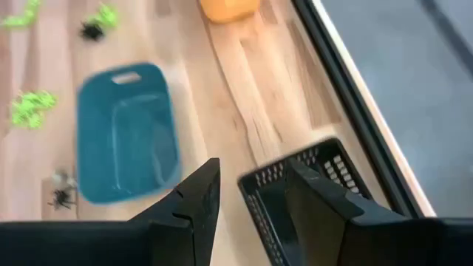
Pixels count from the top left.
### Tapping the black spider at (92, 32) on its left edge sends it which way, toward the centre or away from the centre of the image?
toward the centre

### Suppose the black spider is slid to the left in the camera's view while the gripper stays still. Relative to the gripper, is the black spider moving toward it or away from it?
away from it

